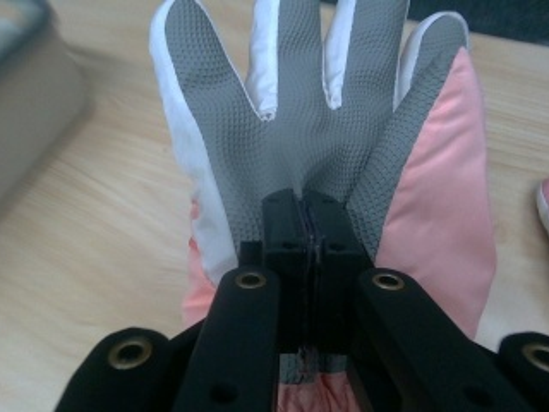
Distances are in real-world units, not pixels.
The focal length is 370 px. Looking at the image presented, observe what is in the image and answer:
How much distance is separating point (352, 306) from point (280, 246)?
0.02 meters

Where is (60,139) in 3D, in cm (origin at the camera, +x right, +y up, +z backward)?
(-16.8, 5.2, -28.5)

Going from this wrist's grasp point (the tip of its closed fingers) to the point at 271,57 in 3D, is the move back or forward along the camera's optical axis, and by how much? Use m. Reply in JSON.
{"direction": "forward", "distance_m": 0.028}

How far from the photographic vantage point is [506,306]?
20.7cm

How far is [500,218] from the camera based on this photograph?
0.771ft

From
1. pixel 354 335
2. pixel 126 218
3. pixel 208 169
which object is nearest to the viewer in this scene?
pixel 354 335

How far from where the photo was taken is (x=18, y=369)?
7.95 inches

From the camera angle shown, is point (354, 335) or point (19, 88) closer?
point (354, 335)

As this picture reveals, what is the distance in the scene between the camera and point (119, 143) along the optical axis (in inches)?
11.31

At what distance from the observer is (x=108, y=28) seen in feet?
1.22

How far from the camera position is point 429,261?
0.11 metres

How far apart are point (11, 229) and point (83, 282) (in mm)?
75

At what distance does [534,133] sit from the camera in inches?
10.57

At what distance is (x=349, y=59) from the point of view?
141 millimetres

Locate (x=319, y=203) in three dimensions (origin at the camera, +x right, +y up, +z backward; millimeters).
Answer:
(12, 1, -101)

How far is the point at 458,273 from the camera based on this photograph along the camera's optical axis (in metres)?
0.12

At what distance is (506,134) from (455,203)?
7.71 inches

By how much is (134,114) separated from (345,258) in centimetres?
27.5

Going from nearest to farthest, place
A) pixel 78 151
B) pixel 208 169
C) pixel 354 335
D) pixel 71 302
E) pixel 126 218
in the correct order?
pixel 354 335 → pixel 208 169 → pixel 71 302 → pixel 126 218 → pixel 78 151

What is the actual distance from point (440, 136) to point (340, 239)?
2.21 inches

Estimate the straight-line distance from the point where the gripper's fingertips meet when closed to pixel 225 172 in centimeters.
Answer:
2.8

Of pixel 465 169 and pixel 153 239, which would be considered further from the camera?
pixel 153 239

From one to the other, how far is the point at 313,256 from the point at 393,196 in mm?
41

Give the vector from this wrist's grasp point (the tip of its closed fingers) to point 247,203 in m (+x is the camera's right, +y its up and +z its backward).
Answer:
(-0.013, 0.009, -0.003)

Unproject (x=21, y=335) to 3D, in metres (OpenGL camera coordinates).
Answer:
(-0.149, -0.076, -0.212)

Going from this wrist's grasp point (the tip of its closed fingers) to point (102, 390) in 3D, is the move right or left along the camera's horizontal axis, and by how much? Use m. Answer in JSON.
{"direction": "left", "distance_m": 0.028}

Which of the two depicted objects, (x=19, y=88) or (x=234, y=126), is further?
(x=19, y=88)
